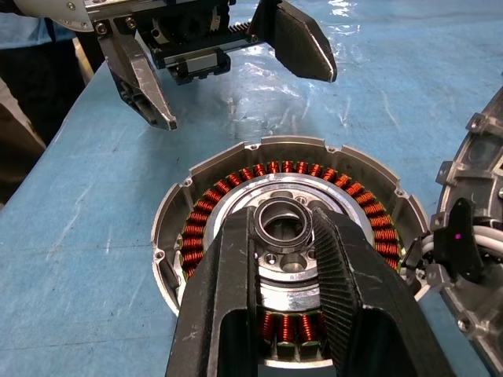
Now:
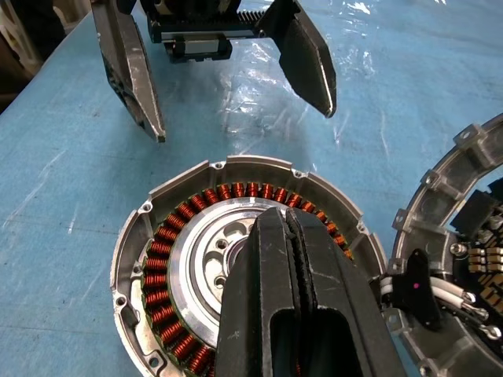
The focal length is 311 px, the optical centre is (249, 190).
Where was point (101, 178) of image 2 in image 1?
[128, 200]
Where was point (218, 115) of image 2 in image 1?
[226, 126]
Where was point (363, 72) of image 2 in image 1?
[355, 63]
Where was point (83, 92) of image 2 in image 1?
[100, 135]
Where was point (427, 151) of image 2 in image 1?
[437, 115]
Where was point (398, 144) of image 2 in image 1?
[406, 115]
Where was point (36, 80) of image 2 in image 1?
[58, 135]
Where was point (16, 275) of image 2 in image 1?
[64, 298]
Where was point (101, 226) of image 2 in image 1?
[136, 241]
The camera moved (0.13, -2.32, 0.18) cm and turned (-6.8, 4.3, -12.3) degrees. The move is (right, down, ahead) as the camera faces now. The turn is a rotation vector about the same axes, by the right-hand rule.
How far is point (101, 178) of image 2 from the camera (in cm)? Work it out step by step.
Match in image 1: (128, 200)
Lens distortion: small
Corrected for the turn = (128, 200) rotated by (6.8, -4.3, 12.3) degrees = (104, 133)
Shift in y = 133 - 178 = -45 px
Pixels from centre = 133 - 190 = -57 px
Depth = (focal length · move down - pixels from centre · move ahead) / shift = (311 · (-2.32) - (-57) · 0.18) / (-45) = (-721.52 - (-10.26)) / (-45) = -711.26 / (-45) = 15.8 cm
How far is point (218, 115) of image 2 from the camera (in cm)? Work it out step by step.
Match in image 1: (226, 126)
Lens distortion: small
Corrected for the turn = (226, 126) rotated by (6.8, -4.3, 12.3) degrees = (220, 80)
Shift in y = 80 - 115 = -35 px
Pixels from centre = 80 - 190 = -110 px
Depth = (focal length · move down - pixels from centre · move ahead) / shift = (311 · (-2.32) - (-110) · 0.18) / (-35) = (-721.52 - (-19.8)) / (-35) = -701.72 / (-35) = 20.0 cm
